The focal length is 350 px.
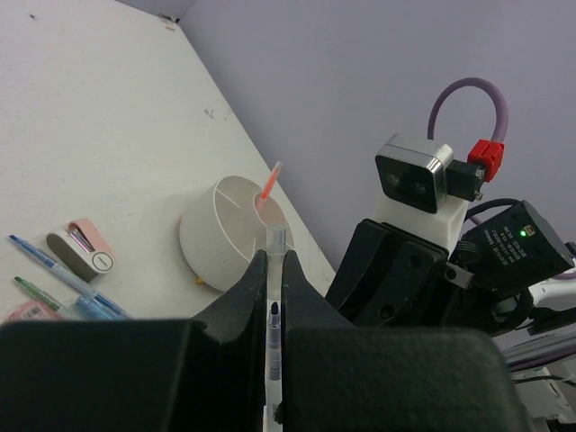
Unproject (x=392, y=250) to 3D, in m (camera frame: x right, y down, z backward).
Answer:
(0.063, 0.020, -0.224)

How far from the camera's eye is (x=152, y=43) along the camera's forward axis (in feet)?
2.235

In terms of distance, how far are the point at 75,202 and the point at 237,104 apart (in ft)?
1.730

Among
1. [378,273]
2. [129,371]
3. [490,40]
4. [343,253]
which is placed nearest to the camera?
[129,371]

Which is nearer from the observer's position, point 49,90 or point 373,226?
point 373,226

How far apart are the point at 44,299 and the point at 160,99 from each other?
0.410m

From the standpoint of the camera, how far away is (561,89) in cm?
58.8

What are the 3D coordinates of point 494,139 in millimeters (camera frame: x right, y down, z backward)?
(123, -49, -214)

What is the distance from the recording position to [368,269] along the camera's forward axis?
0.711ft

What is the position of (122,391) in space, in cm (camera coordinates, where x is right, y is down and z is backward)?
(-1.5, 1.5, -3.1)

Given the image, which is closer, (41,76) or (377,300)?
(377,300)

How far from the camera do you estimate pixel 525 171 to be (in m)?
0.634

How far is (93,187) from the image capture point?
41.6 centimetres

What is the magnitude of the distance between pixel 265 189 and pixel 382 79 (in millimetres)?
401

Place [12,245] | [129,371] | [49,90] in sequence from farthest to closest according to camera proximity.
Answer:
[49,90]
[12,245]
[129,371]

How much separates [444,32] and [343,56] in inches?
7.58

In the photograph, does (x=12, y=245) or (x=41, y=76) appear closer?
(x=12, y=245)

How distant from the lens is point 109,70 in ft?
1.788

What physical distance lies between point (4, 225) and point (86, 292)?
0.313 feet

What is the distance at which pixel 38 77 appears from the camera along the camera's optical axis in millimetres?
435

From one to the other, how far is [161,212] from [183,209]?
40 mm

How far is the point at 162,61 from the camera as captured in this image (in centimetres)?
67.8

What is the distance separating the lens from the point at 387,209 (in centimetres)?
23.9
